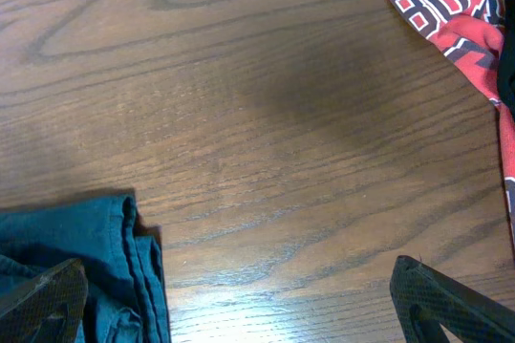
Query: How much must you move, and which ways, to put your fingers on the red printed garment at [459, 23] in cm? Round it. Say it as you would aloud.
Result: fourteen centimetres right, seven centimetres up and fifteen centimetres forward
